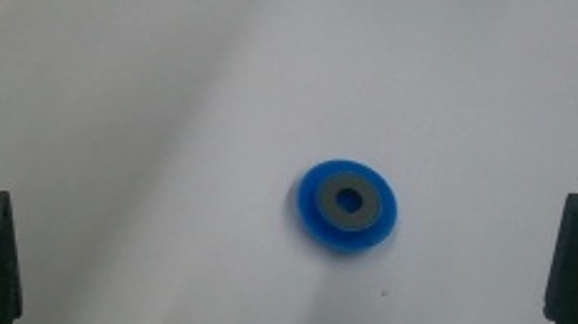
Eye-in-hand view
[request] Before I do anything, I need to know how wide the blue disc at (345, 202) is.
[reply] 2.9 centimetres.
